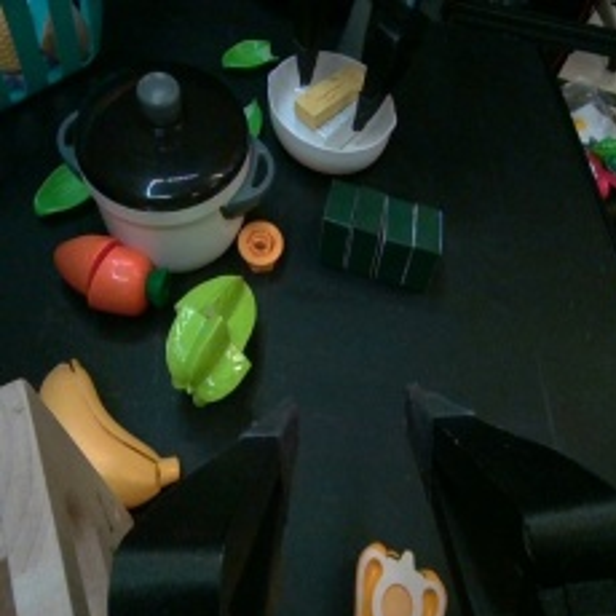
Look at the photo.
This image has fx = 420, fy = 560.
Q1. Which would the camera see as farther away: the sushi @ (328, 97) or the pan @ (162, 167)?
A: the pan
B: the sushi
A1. B

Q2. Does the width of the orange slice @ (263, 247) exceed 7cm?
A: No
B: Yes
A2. A

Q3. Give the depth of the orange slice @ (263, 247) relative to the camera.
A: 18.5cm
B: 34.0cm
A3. B

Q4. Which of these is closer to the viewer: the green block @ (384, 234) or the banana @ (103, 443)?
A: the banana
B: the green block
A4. A

